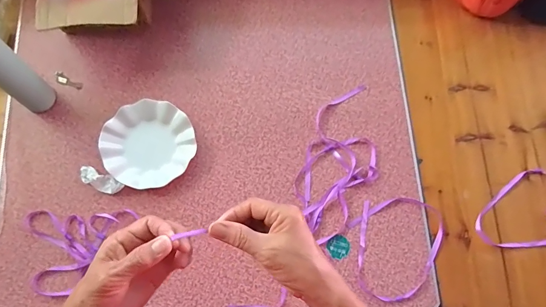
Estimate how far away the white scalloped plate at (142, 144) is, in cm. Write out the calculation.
Edge pixels: (98, 145), (197, 145)
Real size ≈ 20.1 cm
Size in the image = 197 - 98 = 99 px
Focal length ≈ 340 px
Depth = focal length × real size / size in the image = 340 × 20.1 / 99 = 69.0 cm
